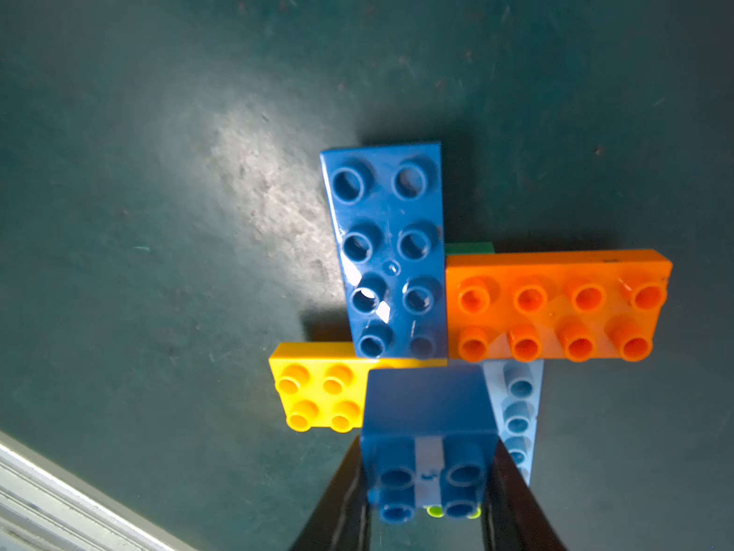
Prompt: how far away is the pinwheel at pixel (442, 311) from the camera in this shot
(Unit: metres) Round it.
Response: The depth is 0.10 metres.

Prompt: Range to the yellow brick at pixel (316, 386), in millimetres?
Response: It's roughly 120 millimetres from the lens.

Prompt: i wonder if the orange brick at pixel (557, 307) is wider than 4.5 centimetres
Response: no

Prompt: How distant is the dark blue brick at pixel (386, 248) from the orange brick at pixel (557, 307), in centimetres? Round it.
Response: Around 6 centimetres, point to point.

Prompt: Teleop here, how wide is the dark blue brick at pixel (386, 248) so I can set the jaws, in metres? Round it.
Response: 0.03 metres

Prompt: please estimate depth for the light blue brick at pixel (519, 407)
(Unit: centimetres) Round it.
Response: 12 centimetres or so.

